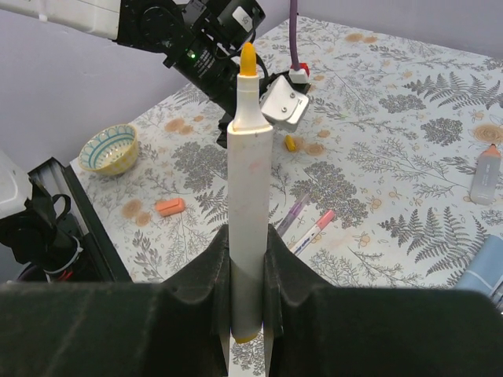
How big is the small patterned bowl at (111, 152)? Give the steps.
Actual size: about 12.1 cm
Opposite edges: (78, 157), (138, 145)
Size in the image = sqrt((138 - 78)^2 + (157 - 145)^2) = 61 px
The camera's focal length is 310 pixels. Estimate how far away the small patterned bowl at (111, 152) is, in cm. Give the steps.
Depth = focal length * actual size / size in the image = 310 * 12.1 / 61 = 61.5 cm
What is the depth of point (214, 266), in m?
0.092
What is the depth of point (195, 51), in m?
0.348
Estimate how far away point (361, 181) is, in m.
0.449
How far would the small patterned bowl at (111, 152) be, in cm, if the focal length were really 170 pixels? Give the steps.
Depth = focal length * actual size / size in the image = 170 * 12.1 / 61 = 33.7 cm
